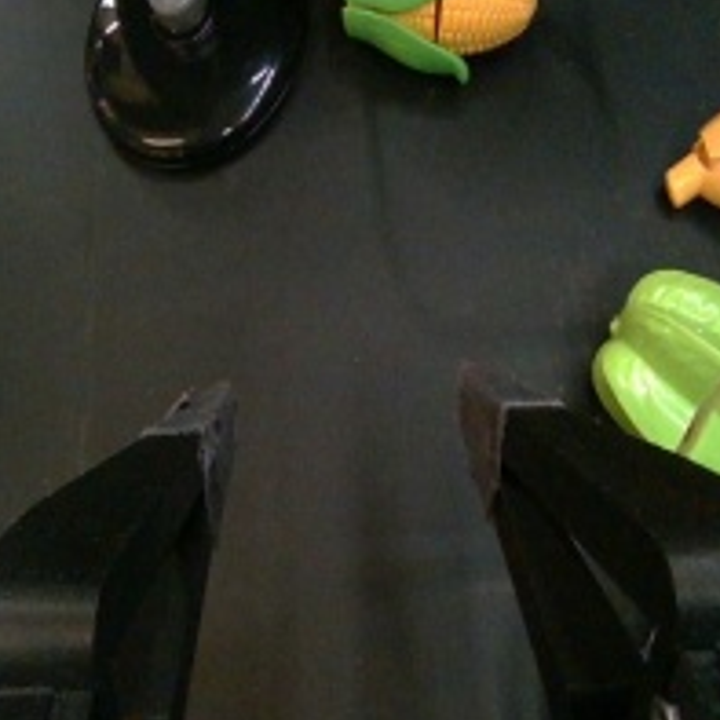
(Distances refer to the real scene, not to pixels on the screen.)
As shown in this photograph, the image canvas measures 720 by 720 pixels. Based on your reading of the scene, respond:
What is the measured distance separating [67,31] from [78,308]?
12.4cm

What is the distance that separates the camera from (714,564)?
0.075 meters

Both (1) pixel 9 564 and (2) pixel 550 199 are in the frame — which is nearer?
(1) pixel 9 564

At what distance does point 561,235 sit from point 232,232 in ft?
0.462

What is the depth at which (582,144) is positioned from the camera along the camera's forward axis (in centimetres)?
24.8

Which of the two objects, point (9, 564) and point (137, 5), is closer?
point (9, 564)

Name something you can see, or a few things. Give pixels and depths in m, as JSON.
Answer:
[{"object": "green halved vegetable", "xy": [699, 389], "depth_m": 0.188}]

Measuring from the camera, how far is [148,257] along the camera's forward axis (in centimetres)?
25.6

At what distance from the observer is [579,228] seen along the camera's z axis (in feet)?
0.786

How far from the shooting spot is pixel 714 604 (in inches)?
2.94

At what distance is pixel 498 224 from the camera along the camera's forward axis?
0.243m

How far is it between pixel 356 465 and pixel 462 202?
0.313 ft

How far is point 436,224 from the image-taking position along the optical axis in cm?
24.6

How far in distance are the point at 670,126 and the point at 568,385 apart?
9.8 centimetres

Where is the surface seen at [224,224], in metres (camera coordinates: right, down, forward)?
(-0.061, -0.046, 0.256)

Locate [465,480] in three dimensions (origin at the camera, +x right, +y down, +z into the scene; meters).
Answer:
(0.040, 0.034, 0.222)

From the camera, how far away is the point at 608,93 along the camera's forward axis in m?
0.252

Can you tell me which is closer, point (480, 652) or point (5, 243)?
point (480, 652)
